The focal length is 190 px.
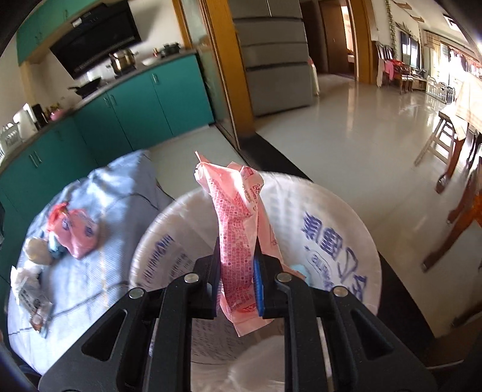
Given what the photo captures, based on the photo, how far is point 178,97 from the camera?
1423mm

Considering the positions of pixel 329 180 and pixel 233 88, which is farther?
pixel 233 88

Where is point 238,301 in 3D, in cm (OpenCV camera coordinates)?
(0.0, 6.3, 9.7)

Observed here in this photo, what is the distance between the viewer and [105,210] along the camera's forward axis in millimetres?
269

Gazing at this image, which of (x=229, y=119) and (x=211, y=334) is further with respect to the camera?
(x=229, y=119)

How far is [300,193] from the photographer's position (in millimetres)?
247

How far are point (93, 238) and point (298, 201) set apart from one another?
1.025 feet

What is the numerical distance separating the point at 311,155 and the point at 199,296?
3.910 ft

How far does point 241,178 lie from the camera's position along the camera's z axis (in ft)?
0.343

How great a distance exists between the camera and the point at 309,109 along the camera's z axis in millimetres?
1688

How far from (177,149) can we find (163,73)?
2.328ft

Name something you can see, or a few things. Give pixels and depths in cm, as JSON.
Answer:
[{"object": "pink wrapper", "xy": [238, 229], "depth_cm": 9.6}, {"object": "white bin bag", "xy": [341, 241], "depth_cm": 20.1}]

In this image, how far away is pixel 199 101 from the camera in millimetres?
1519

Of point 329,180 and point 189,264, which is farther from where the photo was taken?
point 329,180

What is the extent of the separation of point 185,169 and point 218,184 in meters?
1.211

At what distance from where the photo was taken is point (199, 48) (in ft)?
3.722

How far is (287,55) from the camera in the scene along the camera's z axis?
1.303 meters

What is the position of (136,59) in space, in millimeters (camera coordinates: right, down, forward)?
(-1087, -1446, 1342)
